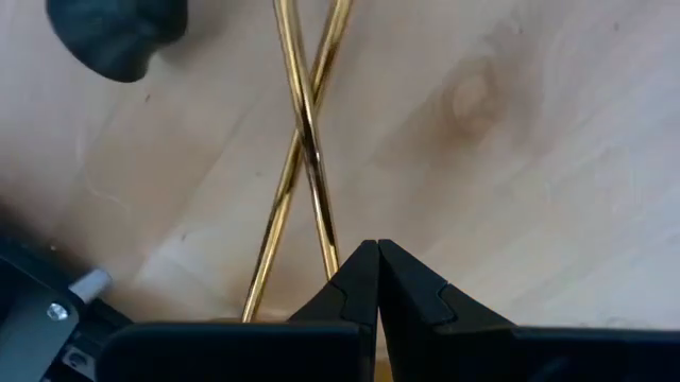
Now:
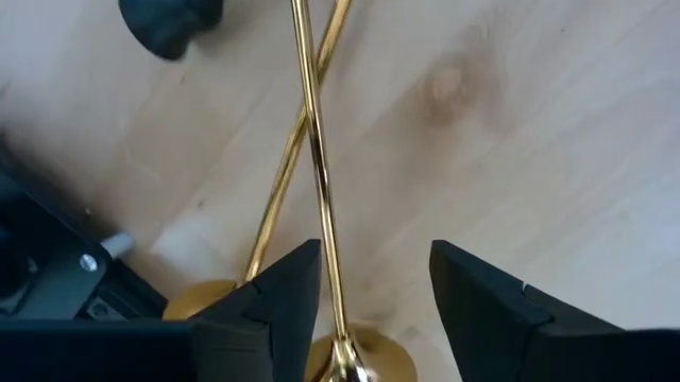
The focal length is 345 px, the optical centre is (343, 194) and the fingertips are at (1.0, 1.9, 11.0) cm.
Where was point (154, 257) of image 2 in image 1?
[137, 293]
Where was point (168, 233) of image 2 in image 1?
[150, 268]
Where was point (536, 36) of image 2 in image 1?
[579, 37]
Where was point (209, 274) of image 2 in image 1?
[201, 311]
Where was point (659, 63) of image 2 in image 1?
out of view
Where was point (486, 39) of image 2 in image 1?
[517, 43]
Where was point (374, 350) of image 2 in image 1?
out of view
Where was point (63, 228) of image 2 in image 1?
[22, 275]
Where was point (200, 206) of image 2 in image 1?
[183, 239]
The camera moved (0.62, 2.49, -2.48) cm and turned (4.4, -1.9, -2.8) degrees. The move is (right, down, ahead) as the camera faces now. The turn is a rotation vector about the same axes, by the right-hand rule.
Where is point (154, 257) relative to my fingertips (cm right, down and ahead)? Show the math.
Same point in image 1: (137, 293)
Lens distortion: small
With the camera's turn undone = (137, 293) rotated by (-4.4, 1.9, 2.8) degrees = (142, 310)
Parallax in y = 310 − 257 = 53 px
Pixels from centre = 310 − 194 = 116 px
Depth = (focal length × move down − pixels from centre × move ahead) ÷ parallax = (345 × 2.49 − 116 × (-2.48)) ÷ 53 = (859.05 − (-287.68)) ÷ 53 = 1146.73 ÷ 53 = 21.6 cm
Right of the camera = (x − centre x) × depth ÷ focal length = (154 − 343) × 21.6 ÷ 345 = -11.8 cm
Down from the camera = (y − centre y) × depth ÷ focal length = (257 − 194) × 21.6 ÷ 345 = 3.9 cm
From the fingertips = (right, down, depth) − fingertips = (-11.8, 3.9, 21.6) − (1.0, 1.9, 11.0) = (-12.8, 2.0, 10.6) cm
Would closing now pinch that exact spot? no
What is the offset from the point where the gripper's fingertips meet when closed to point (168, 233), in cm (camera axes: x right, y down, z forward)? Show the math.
Same point in image 1: (150, 268)
Lens distortion: small
With the camera's turn undone = (150, 268) rotated by (-4.4, 1.9, 2.8) degrees = (157, 285)
Parallax in y = 285 − 233 = 52 px
Pixels from centre = 285 − 194 = 91 px
Depth = (focal length × move down − pixels from centre × move ahead) ÷ parallax = (345 × 2.49 − 91 × (-2.48)) ÷ 52 = (859.05 − (-225.68)) ÷ 52 = 1084.73 ÷ 52 = 20.9 cm
Right of the camera = (x − centre x) × depth ÷ focal length = (168 − 343) × 20.9 ÷ 345 = -10.6 cm
Down from the camera = (y − centre y) × depth ÷ focal length = (233 − 194) × 20.9 ÷ 345 = 2.4 cm
From the fingertips = (right, down, depth) − fingertips = (-10.6, 2.4, 20.9) − (1.0, 1.9, 11.0) = (-11.6, 0.5, 9.9) cm
Would closing now pinch that exact spot? no
